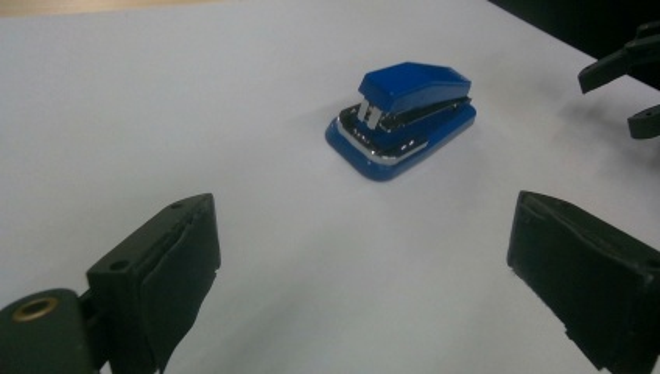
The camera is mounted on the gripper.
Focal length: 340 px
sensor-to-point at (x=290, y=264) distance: 167 millimeters
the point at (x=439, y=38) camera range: 386 millimeters
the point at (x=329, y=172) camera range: 212 millimeters
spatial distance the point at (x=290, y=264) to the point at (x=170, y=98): 140 millimeters
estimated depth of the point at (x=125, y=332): 60 millimeters
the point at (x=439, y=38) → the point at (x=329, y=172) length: 268 millimeters
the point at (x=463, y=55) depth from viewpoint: 370 millimeters
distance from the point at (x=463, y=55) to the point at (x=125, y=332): 399 millimeters
